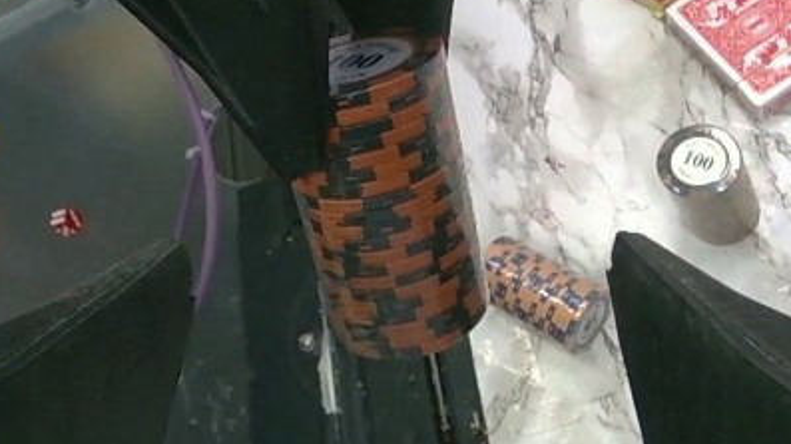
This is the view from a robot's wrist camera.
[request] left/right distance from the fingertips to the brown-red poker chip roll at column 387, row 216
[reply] 3 millimeters to the left.
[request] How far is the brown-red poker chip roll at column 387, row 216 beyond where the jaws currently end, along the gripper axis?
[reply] 13 millimeters.
